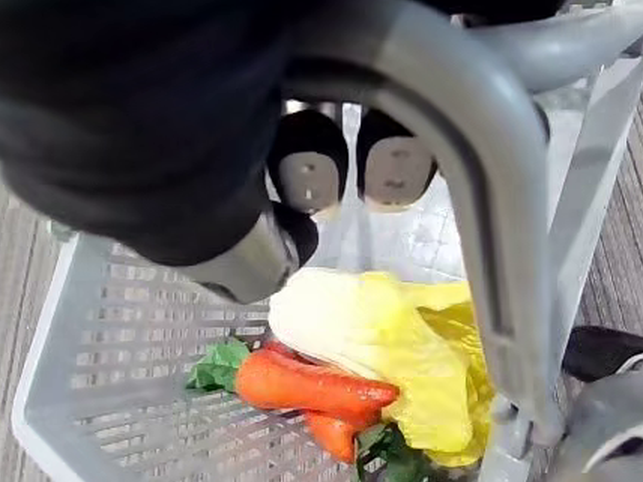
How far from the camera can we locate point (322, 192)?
10.8 cm

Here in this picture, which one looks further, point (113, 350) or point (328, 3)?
point (113, 350)

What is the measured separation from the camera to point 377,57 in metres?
0.061

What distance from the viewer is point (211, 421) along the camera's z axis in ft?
1.165

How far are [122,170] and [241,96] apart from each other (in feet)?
0.062

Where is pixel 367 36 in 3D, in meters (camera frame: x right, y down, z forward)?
(0.006, -0.027, 0.060)

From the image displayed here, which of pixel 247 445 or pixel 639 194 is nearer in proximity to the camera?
pixel 247 445

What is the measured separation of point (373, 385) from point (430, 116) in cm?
28.3

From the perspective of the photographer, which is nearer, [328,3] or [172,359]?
[328,3]

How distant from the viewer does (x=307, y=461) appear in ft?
1.126

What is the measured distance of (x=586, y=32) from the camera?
0.086 metres

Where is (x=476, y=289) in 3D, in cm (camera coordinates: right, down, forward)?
(3.1, 1.0, 9.2)

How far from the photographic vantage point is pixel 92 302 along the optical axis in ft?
1.038

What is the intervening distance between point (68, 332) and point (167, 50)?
31.1 cm

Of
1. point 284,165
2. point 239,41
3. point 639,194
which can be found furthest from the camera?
point 639,194

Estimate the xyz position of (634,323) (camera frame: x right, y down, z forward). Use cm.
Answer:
(36.2, 9.5, 54.1)

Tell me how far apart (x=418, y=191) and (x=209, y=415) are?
0.316 metres

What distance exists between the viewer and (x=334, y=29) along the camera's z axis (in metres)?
0.060

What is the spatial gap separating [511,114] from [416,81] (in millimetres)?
14

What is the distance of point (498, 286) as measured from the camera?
88 mm

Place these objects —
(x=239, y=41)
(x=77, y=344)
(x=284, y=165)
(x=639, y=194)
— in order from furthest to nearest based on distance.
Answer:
(x=639, y=194)
(x=77, y=344)
(x=284, y=165)
(x=239, y=41)

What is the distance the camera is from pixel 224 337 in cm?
40.7

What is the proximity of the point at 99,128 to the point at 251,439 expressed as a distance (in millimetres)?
339
